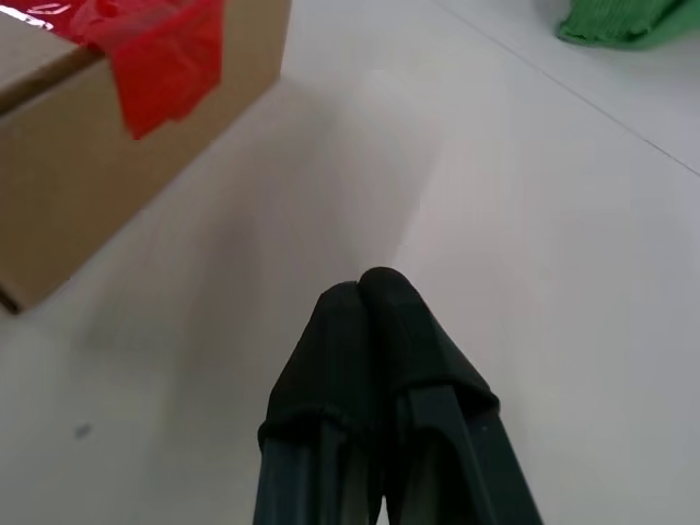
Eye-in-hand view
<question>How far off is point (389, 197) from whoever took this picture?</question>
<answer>18.0 cm.</answer>
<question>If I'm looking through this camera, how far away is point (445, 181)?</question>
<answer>19.0 cm.</answer>
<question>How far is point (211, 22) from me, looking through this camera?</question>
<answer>13.1 cm.</answer>
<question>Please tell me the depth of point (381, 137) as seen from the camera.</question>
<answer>20.0 cm.</answer>
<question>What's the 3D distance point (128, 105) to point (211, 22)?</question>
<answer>3.8 cm.</answer>
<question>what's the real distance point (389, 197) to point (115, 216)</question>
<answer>10.2 cm.</answer>
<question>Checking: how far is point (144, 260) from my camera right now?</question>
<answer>14.5 cm.</answer>
